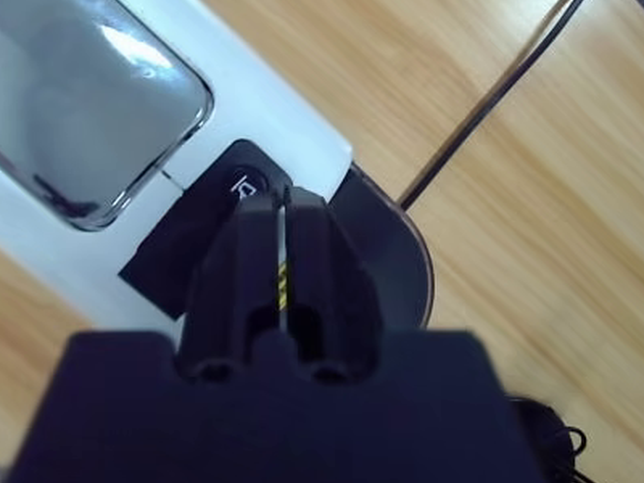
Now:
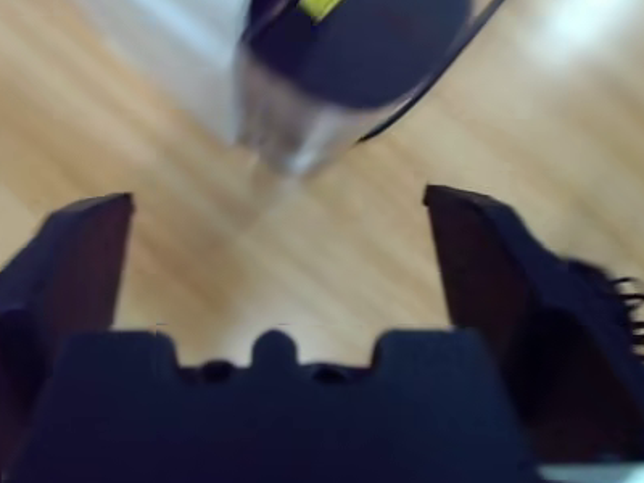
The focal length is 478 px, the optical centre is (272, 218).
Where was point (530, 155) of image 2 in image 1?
[488, 293]
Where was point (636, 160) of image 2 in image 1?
[593, 293]
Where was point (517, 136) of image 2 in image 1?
[476, 273]
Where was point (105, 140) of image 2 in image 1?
[38, 293]
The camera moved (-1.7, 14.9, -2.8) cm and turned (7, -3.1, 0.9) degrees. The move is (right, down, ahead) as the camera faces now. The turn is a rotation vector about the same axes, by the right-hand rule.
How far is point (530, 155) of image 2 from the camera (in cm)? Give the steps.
In image 1: (488, 293)
Lens distortion: small
Without the rotation = (488, 293) rotated by (-7, 3.1, -0.9) degrees = (528, 353)
Parallax in y = 353 − 155 = 198 px
Pixels from centre = 353 − 218 = 135 px
Depth = (focal length × move down − pixels from centre × move ahead) / parallax = (478 × 14.9 − 135 × (-2.8)) / 198 = (7122.2 − (-378)) / 198 = 7500.2 / 198 = 37.9 cm
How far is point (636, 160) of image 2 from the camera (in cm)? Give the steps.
In image 1: (593, 293)
Lens distortion: small
Without the rotation = (593, 293) rotated by (-7, 3.1, -0.9) degrees = (643, 353)
Parallax in y = 353 − 160 = 193 px
Pixels from centre = 353 − 218 = 135 px
Depth = (focal length × move down − pixels from centre × move ahead) / parallax = (478 × 14.9 − 135 × (-2.8)) / 193 = (7122.2 − (-378)) / 193 = 7500.2 / 193 = 38.9 cm
